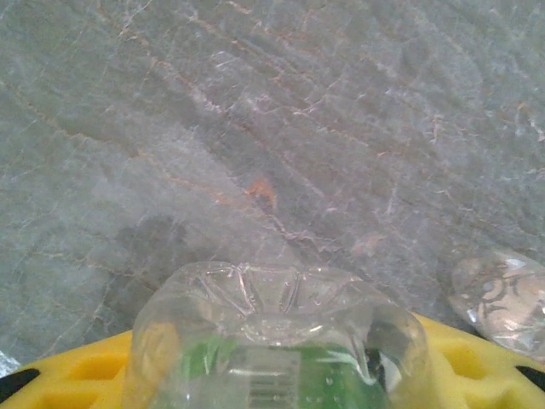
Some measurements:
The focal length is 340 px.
The spot at (71, 207) sits six inches from the camera.
As the crow flies, the spot at (324, 123) to the spot at (19, 166) is six inches.
Between the spot at (19, 166) and the spot at (324, 123), the one more in the foreground is the spot at (19, 166).
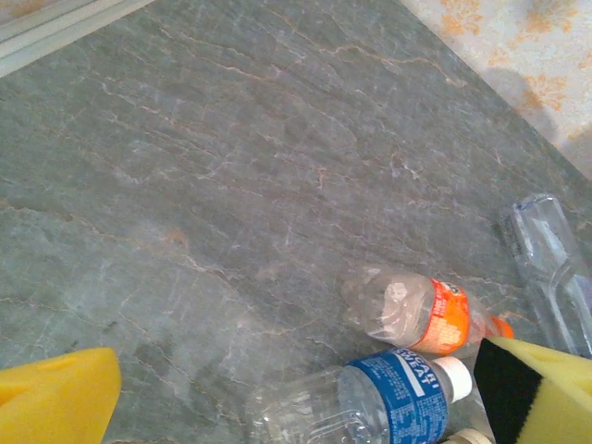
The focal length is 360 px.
The spot at (47, 153) sits ten inches from the camera.
As the crow flies, the spot at (47, 153) to the spot at (67, 385) is nine inches.
Between the spot at (121, 97) and the spot at (316, 119), the one more in the foreground is the spot at (121, 97).
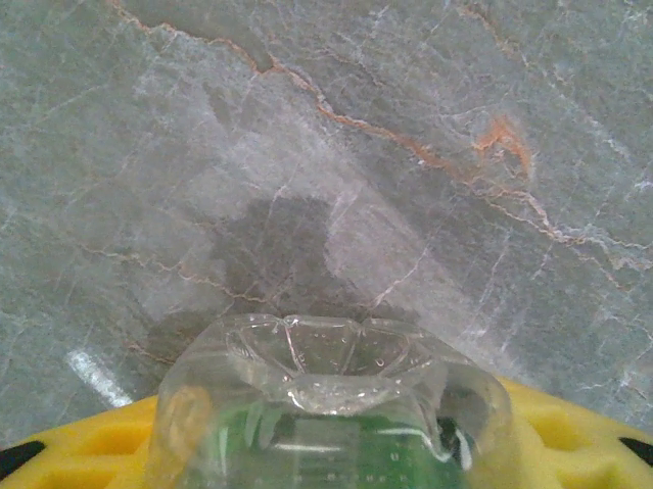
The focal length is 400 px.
The spot at (498, 250) sits five inches from the camera.
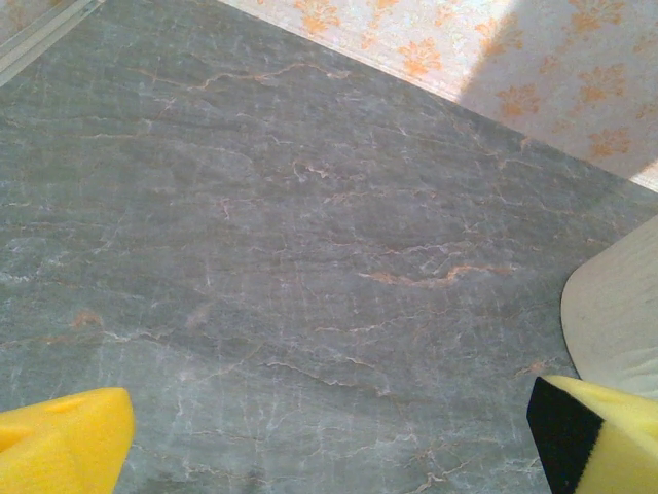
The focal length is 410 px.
The spot at (179, 467) sits ten inches from the camera.
